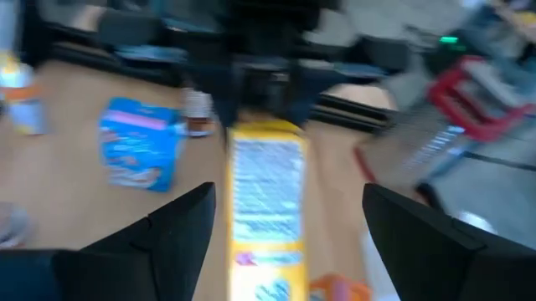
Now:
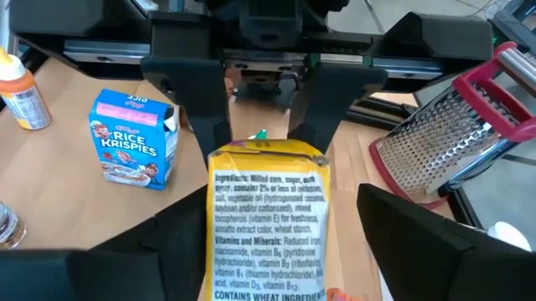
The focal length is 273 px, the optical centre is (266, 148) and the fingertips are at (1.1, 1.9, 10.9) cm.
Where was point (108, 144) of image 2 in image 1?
[116, 149]
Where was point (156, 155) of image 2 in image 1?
[161, 158]
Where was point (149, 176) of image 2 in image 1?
[153, 179]
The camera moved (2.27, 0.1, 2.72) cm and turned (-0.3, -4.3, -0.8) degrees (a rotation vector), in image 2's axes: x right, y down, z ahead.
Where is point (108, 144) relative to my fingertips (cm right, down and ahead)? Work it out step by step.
Match in image 1: (116, 149)
Lens distortion: small
Corrected for the turn = (116, 149) rotated by (0.3, 4.3, 0.8) degrees = (142, 146)
Disparity in x = 142 - 108 = 34 px
Pixels from centre = 142 - 266 = -124 px
Depth = (focal length * move right - pixels from centre * move ahead) / disparity = (273 * 2.27 - (-124) * 2.72) / 34 = (619.71 - (-337.28)) / 34 = 956.99 / 34 = 28.1 cm
Right of the camera ~ -16.4 cm
Down from the camera ~ -0.5 cm
Offset = (right, down, depth) - fingertips = (-16.4, -0.5, 28.1) - (1.1, 1.9, 10.9) = (-17.5, -2.4, 17.2) cm
Between the fingers? no
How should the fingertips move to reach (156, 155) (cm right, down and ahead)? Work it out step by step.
Match in image 1: (161, 158)
Lens distortion: small
Corrected for the turn = (161, 158) rotated by (0.3, 4.3, 0.8) degrees = (184, 155)
Disparity in x = 184 - 156 = 28 px
Pixels from centre = 184 - 266 = -82 px
Depth = (focal length * move right - pixels from centre * move ahead) / disparity = (273 * 2.27 - (-82) * 2.72) / 28 = (619.71 - (-223.04)) / 28 = 842.75 / 28 = 30.1 cm
Right of the camera ~ -12.3 cm
Down from the camera ~ 0.7 cm
Offset = (right, down, depth) - fingertips = (-12.3, 0.7, 30.1) - (1.1, 1.9, 10.9) = (-13.4, -1.2, 19.2) cm
Between the fingers? no
